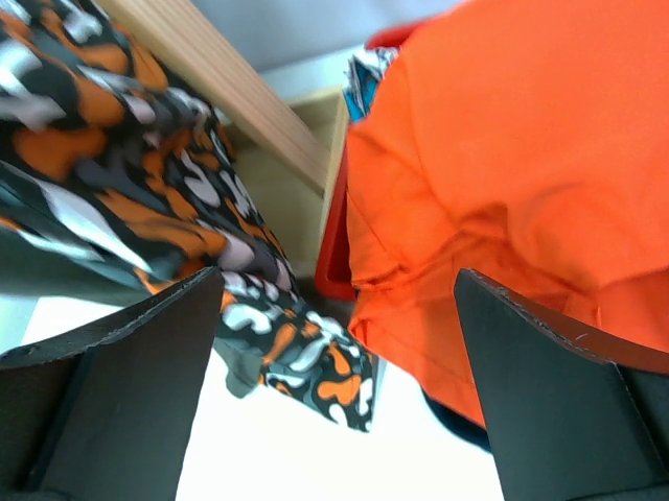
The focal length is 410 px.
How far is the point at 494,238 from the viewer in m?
0.254

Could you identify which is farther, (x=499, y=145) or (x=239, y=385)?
(x=239, y=385)

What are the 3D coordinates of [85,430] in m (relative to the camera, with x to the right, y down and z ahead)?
(-0.046, 0.035, 0.071)

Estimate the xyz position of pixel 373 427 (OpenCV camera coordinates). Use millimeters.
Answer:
(28, 175, 366)

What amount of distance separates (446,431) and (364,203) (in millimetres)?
204

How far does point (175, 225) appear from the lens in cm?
20.0

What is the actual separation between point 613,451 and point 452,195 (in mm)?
208

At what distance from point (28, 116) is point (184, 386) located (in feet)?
0.378

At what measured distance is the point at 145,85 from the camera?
9.60 inches

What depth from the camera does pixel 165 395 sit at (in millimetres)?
103

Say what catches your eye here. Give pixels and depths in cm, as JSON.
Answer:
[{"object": "red bin", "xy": [332, 266], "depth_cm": 37.1}]

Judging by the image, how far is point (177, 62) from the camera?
0.285 meters

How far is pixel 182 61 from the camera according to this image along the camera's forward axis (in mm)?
287

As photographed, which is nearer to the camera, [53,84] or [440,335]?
[53,84]

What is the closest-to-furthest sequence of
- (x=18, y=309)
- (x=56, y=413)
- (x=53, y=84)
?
(x=56, y=413), (x=53, y=84), (x=18, y=309)

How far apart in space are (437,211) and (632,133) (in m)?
0.121

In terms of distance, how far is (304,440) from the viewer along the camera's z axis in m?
0.390

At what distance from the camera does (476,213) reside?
25.0cm
